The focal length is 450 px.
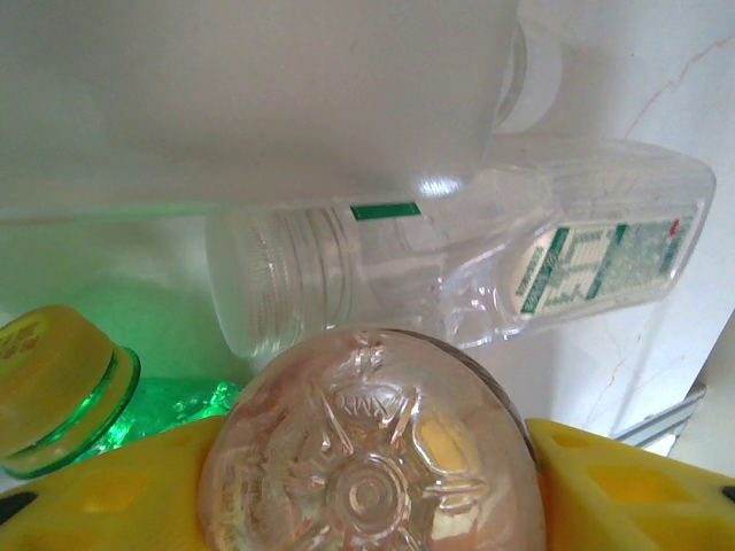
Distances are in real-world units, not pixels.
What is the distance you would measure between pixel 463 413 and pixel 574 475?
0.02 m

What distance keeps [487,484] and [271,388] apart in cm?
3.8

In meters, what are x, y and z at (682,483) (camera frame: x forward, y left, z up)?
(0.064, -0.045, -0.030)

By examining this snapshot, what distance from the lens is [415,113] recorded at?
14.9 cm

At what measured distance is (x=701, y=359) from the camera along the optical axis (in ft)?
1.46

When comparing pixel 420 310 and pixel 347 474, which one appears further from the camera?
pixel 420 310

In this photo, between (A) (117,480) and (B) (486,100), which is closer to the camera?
(A) (117,480)

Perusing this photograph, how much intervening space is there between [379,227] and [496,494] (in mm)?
62

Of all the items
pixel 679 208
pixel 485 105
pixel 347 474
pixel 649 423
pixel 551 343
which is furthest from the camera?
pixel 649 423

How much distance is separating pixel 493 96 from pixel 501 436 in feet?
0.43

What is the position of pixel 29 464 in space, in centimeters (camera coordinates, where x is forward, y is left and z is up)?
(9.2, 7.0, -3.9)

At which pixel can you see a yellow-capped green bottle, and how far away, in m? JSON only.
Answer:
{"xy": [57, 383], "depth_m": 0.091}

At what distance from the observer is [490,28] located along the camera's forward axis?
0.492ft

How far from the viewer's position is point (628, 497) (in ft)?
0.22

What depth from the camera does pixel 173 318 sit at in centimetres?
13.5

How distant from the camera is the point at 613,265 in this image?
138mm

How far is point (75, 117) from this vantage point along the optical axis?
0.333 ft

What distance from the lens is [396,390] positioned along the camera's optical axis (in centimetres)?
7.4
